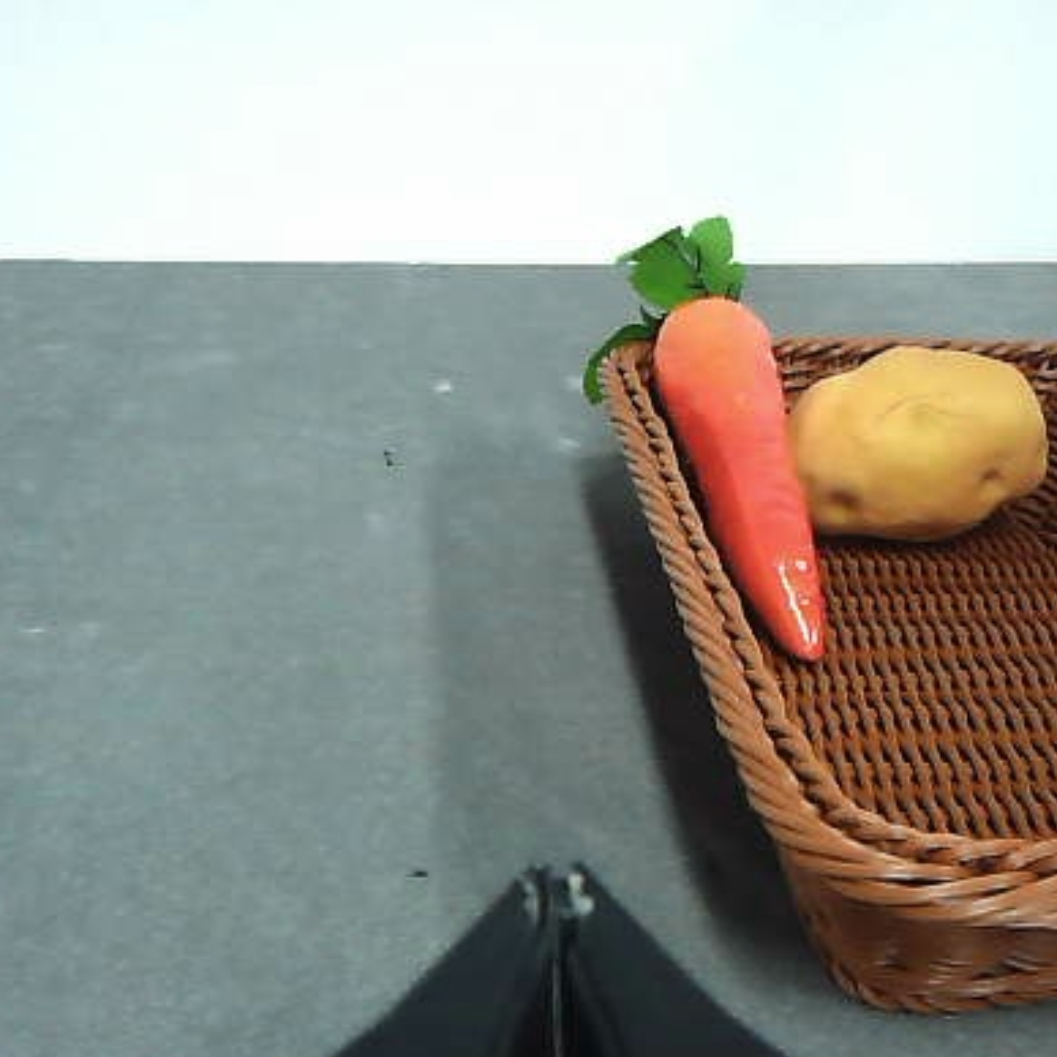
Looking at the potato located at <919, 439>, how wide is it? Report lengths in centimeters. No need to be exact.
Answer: 9 cm
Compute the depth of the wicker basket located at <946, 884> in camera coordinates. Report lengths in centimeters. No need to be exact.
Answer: 22 cm
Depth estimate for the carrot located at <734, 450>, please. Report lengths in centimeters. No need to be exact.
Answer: 39 cm
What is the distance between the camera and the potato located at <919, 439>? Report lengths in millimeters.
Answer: 401 mm
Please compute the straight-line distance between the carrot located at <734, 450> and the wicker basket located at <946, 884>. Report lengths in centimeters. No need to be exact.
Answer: 20 cm
